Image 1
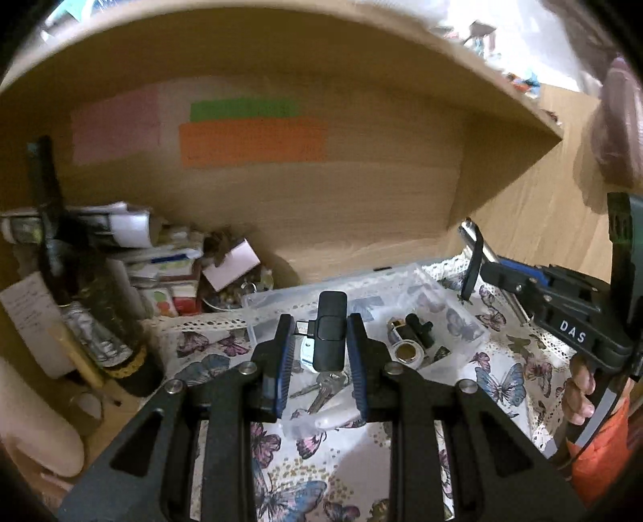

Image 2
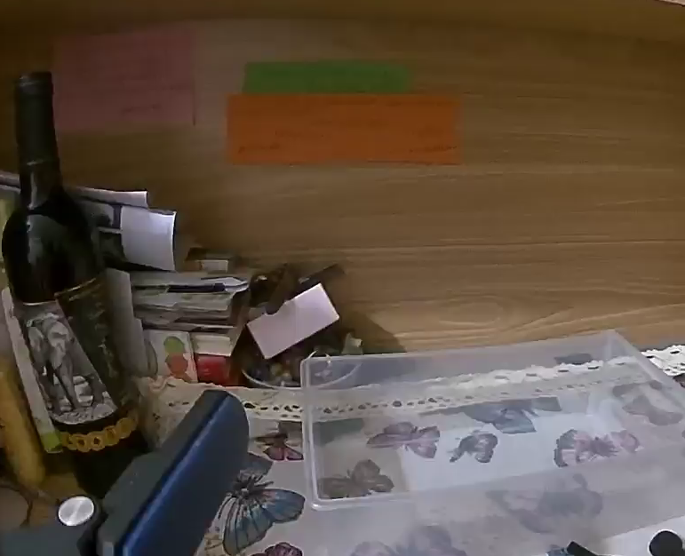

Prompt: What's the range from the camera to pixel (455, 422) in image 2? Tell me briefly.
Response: Pixel (455, 422) in image 2 sits about 44.2 cm away.

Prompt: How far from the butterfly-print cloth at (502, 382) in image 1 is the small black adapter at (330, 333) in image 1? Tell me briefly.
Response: approx 31.7 cm

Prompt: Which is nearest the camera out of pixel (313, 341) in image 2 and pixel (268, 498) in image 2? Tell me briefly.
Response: pixel (268, 498) in image 2

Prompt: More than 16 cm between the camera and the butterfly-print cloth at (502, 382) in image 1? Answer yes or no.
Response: yes

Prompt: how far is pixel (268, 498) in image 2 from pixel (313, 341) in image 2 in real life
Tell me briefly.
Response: About 15.4 cm apart.

